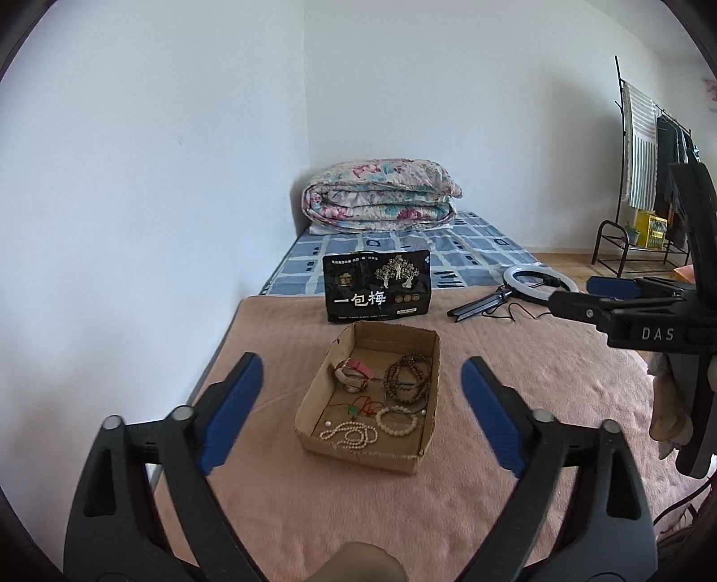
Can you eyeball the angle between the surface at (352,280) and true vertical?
about 16°
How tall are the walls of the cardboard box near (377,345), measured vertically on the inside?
about 5 centimeters
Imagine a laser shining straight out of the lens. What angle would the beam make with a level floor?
about 28°
